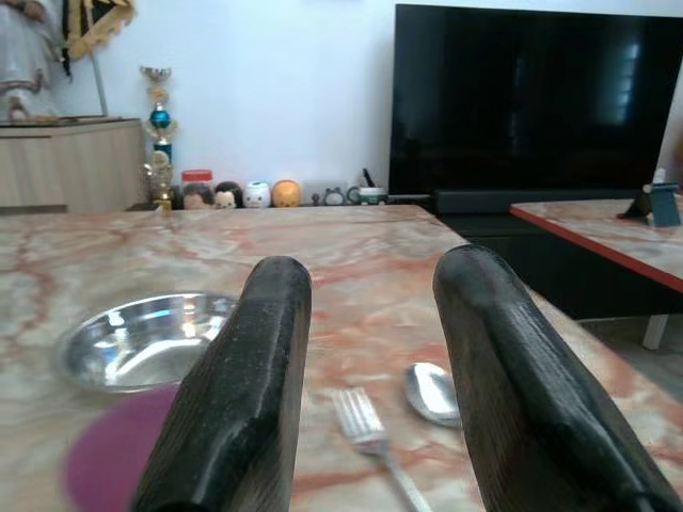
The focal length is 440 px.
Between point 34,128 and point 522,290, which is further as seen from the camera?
point 34,128

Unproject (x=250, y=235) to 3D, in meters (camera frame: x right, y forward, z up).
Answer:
(-0.169, 0.763, 0.037)

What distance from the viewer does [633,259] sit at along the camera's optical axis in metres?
0.654

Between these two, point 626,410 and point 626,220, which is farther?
point 626,220

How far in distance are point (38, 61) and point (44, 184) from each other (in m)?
0.491

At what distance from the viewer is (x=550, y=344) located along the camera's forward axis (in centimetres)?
6.6

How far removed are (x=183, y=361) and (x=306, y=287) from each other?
12.14 inches

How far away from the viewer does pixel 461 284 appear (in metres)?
0.089

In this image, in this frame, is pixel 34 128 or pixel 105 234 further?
pixel 34 128

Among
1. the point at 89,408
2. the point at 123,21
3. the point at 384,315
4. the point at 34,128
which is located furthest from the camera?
the point at 123,21

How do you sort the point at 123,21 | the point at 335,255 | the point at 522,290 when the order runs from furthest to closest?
the point at 123,21
the point at 335,255
the point at 522,290

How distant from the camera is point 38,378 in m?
0.362

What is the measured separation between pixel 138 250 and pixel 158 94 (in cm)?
97.1

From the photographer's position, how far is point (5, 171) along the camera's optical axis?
0.940 metres

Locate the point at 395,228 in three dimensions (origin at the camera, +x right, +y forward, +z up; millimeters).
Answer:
(91, 809, 51)

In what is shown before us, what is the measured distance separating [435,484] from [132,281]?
18.06 inches

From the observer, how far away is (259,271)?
0.316ft

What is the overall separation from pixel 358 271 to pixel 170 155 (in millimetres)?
1164

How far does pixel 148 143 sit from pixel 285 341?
5.358 ft

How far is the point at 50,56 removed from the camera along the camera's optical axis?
1272 mm

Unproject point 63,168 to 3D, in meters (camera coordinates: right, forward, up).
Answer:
(-0.635, 0.964, 0.198)

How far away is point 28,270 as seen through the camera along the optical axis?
1.967ft

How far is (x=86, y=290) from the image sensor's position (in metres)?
0.533
